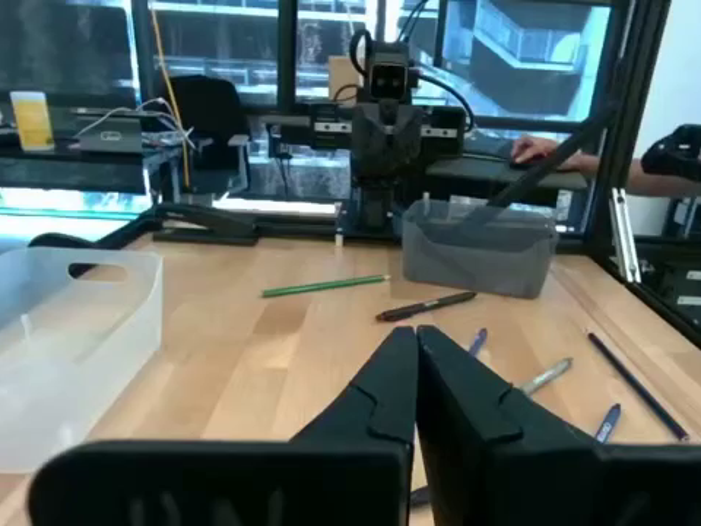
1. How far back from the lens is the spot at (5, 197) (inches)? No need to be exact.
~87 in
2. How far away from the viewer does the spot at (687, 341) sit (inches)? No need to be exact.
~20 in
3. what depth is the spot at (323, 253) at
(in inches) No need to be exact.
~28 in
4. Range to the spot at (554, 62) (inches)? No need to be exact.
~100 in
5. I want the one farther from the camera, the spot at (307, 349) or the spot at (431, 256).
the spot at (431, 256)
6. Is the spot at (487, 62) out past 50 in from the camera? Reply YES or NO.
YES
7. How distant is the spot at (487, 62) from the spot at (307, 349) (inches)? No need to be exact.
~100 in
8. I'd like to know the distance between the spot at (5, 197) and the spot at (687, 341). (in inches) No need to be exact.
~103 in
